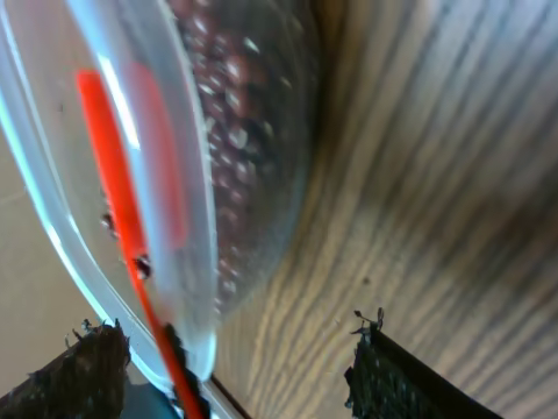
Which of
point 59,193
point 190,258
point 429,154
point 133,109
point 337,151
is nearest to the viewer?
point 133,109

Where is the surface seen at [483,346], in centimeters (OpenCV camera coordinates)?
(6.3, 4.3, 12.3)

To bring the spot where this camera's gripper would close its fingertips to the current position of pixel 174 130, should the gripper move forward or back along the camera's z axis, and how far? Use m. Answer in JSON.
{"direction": "back", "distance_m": 0.031}

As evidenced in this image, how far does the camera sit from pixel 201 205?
7.3 cm

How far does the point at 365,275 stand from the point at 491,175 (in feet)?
0.194

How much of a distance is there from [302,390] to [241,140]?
0.168 metres

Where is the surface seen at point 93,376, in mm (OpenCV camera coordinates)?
(-36, 32, 69)

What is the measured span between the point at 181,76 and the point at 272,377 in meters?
0.213

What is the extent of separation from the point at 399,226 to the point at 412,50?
0.173 ft

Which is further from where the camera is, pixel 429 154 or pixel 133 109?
pixel 429 154

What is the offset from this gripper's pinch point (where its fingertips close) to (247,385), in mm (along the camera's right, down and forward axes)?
(-14, 90, 170)

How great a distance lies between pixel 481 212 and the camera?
4.15 inches

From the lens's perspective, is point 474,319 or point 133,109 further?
point 474,319

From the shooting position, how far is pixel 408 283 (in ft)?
0.433

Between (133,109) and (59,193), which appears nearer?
(133,109)

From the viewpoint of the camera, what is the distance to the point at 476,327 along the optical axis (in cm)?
12.2

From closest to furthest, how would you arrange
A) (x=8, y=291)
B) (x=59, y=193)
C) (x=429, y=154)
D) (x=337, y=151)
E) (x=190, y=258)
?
(x=190, y=258) < (x=429, y=154) < (x=337, y=151) < (x=59, y=193) < (x=8, y=291)

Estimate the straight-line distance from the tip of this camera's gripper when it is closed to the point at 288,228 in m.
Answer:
0.060

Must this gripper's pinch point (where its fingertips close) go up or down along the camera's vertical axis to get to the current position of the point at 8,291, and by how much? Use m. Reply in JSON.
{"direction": "down", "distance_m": 0.090}

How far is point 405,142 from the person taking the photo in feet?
0.366

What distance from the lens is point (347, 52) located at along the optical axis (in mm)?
111

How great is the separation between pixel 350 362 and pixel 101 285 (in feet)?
0.407

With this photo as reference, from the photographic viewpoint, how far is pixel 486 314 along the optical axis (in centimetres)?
11.7

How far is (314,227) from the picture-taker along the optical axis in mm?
152

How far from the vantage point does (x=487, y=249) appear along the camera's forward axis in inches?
4.28

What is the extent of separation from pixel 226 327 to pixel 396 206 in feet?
0.547

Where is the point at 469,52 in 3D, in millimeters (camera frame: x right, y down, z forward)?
(44, -37, 91)
